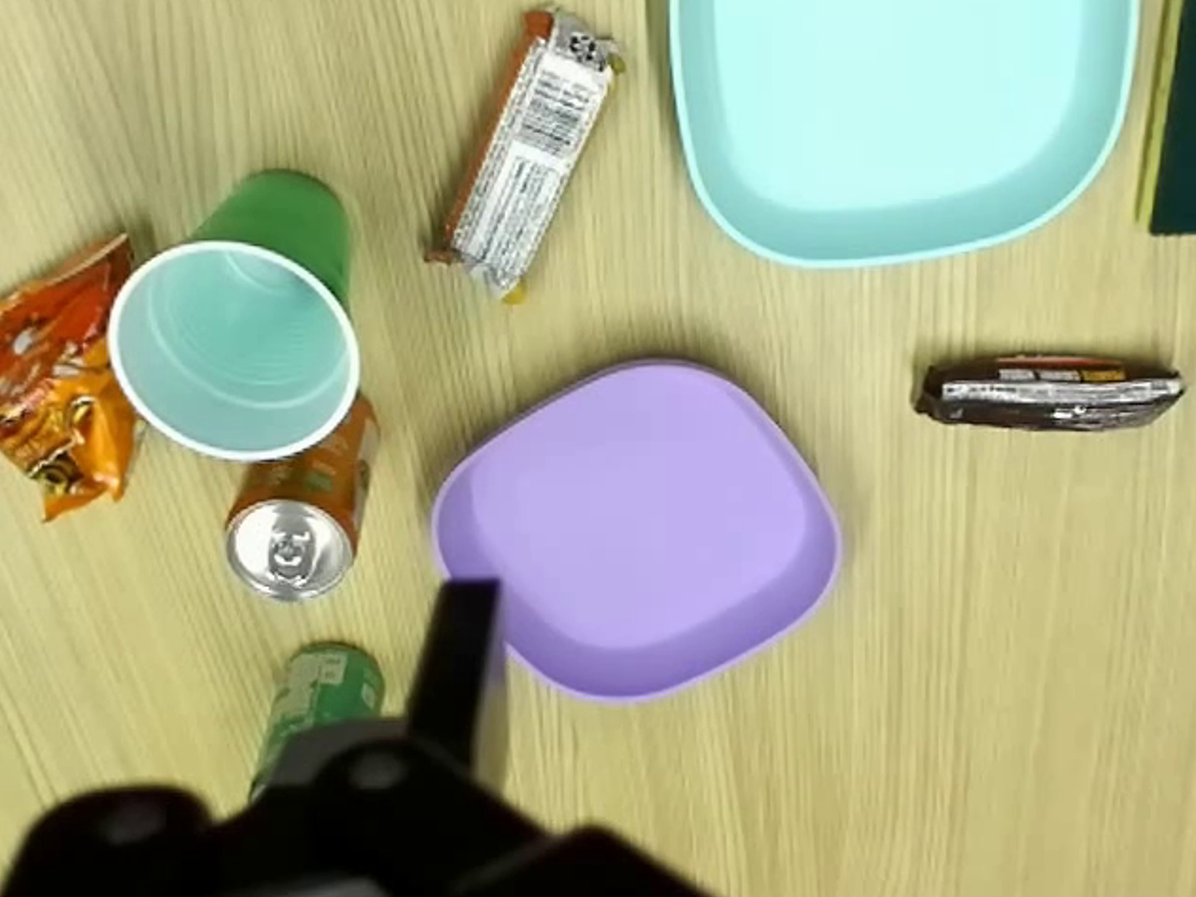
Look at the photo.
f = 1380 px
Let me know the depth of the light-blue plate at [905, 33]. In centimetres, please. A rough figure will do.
58 cm

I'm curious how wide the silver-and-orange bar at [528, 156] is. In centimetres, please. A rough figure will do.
4 cm

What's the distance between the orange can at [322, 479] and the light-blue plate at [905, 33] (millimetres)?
312 mm

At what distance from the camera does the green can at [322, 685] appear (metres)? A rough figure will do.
0.72 m

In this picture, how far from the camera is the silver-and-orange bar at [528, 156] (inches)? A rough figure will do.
23 in

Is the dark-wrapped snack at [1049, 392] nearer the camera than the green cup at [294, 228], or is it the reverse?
The green cup

